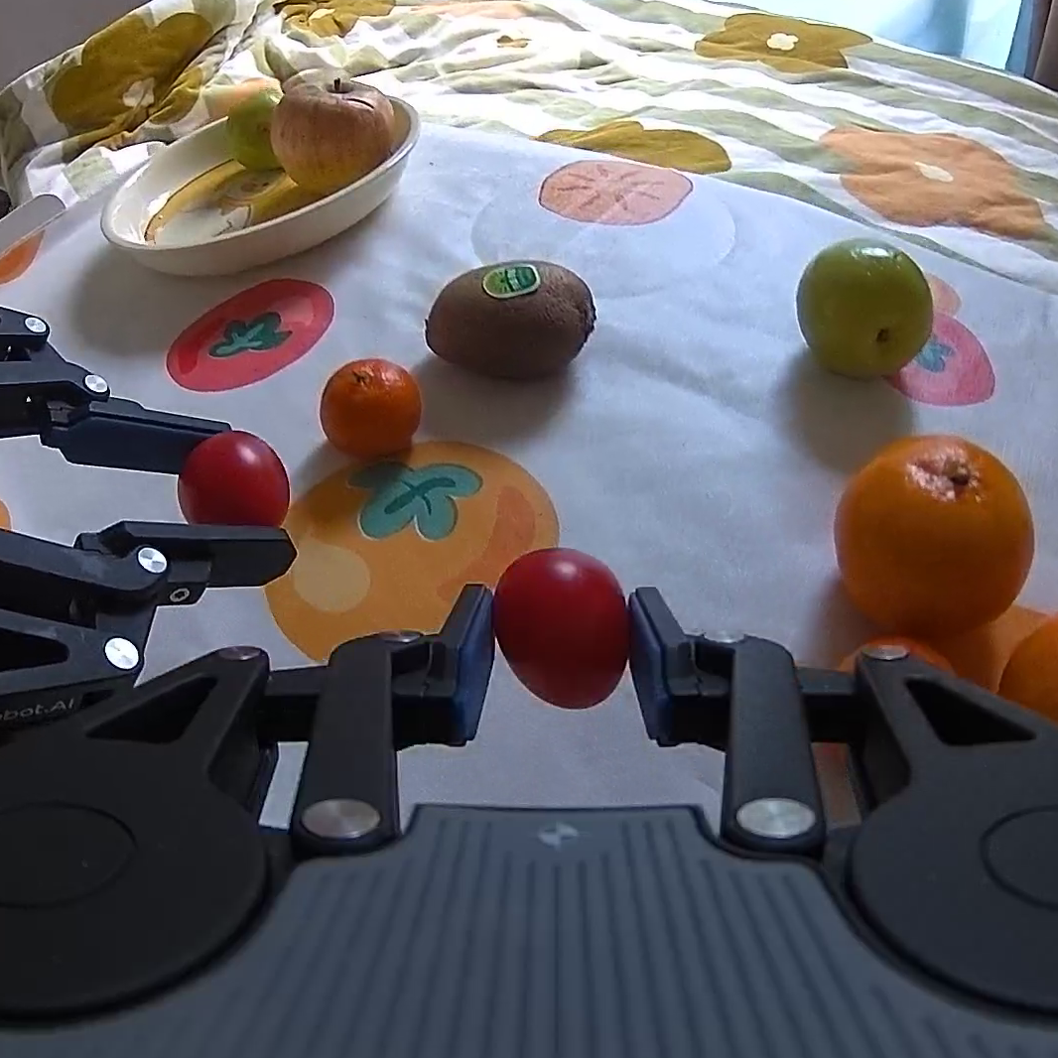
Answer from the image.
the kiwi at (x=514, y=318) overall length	6.5 cm
